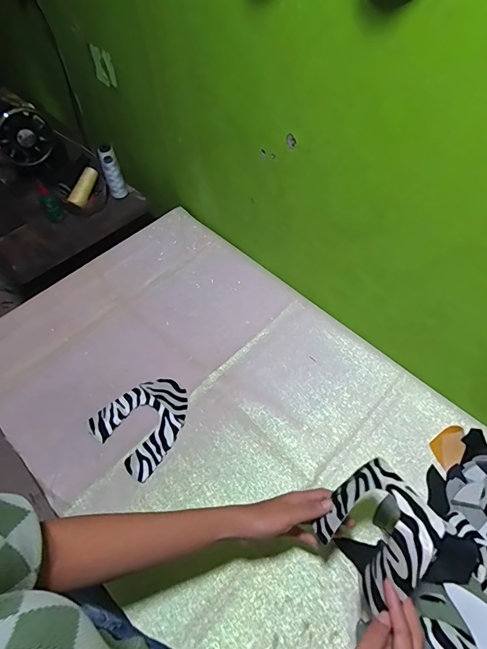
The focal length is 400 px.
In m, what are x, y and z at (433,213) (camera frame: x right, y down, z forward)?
(0.256, -0.151, 0.527)

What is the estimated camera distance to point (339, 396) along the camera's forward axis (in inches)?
29.14

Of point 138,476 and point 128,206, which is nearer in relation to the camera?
point 138,476

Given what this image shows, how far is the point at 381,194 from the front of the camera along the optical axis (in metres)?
0.559

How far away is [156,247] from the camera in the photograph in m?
0.967

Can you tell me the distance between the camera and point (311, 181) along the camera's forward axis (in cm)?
63.0

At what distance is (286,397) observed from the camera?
74.0 centimetres

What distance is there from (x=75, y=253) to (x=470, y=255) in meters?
0.871

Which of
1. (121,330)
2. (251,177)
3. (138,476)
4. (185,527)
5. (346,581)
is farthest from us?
(121,330)

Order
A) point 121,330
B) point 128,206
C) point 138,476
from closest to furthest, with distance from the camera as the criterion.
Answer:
point 138,476 → point 121,330 → point 128,206

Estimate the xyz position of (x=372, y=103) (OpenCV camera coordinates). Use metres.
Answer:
(0.164, -0.283, 0.493)

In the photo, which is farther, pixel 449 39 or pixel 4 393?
pixel 4 393

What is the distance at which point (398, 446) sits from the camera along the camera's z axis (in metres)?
0.685

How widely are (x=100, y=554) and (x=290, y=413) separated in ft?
1.292

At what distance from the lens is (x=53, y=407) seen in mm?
758

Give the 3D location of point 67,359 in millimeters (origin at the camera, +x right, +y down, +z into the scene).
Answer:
(-364, 70, 822)

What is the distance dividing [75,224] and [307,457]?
847mm

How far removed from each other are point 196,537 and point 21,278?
0.777 meters

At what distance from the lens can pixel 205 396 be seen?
753mm

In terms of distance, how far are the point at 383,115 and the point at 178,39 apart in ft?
1.447

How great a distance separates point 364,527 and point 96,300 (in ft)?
2.267

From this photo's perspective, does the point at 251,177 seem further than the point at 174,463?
Yes

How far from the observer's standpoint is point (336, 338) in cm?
80.7
